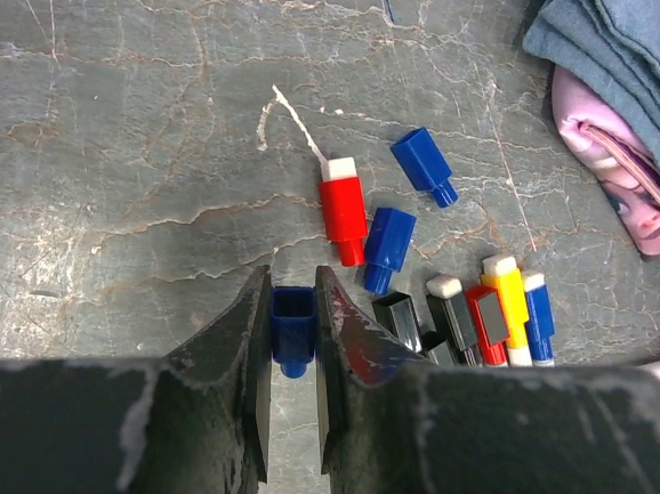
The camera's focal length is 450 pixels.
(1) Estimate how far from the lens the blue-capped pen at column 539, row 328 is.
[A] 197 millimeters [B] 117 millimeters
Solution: A
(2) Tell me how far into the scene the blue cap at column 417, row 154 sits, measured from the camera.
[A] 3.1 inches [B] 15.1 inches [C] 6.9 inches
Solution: C
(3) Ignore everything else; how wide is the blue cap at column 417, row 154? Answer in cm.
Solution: 1.6 centimeters
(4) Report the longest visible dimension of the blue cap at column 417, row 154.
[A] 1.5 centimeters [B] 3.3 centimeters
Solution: B
